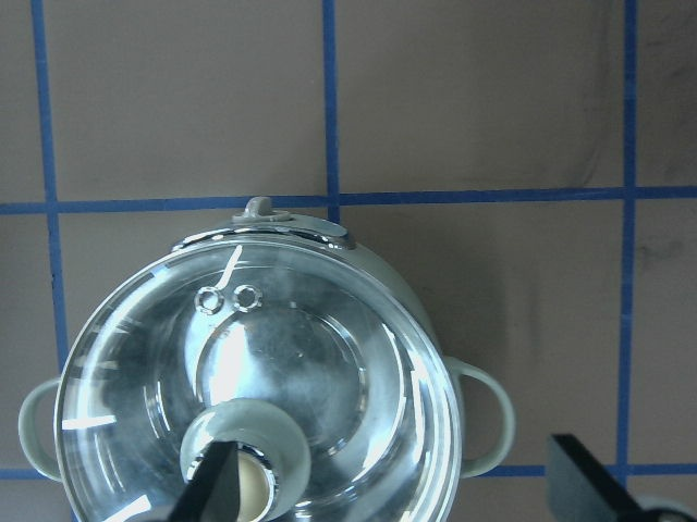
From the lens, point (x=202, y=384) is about 0.383 meters away.
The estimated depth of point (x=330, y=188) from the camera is 0.419 meters.
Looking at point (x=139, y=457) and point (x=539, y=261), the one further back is point (x=539, y=261).
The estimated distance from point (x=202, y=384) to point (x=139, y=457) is 0.066 meters.
